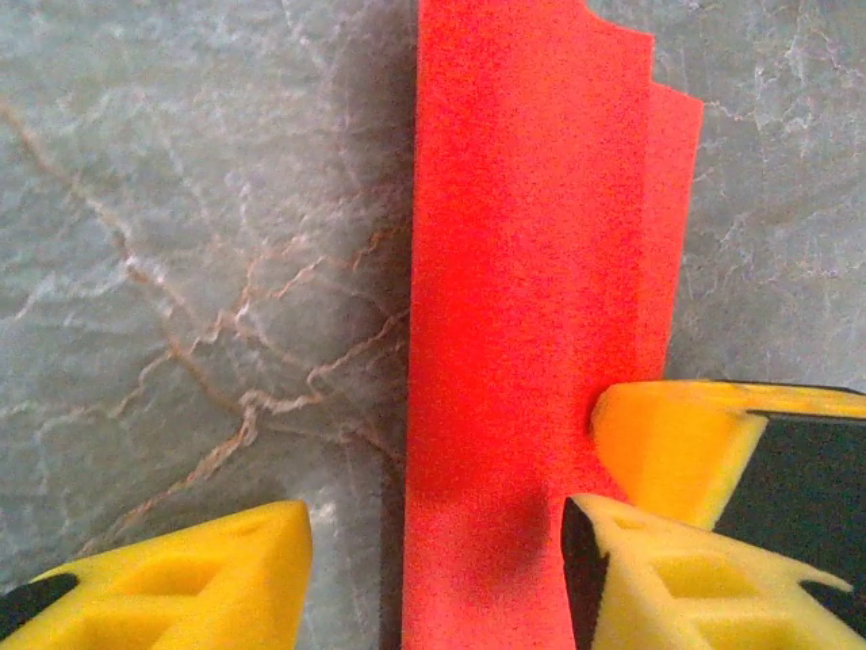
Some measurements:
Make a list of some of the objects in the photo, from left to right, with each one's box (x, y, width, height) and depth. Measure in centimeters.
red folded cloth: [403, 0, 298, 650]; 11.3 cm
yellow and black object: [593, 381, 273, 203]; 10.3 cm

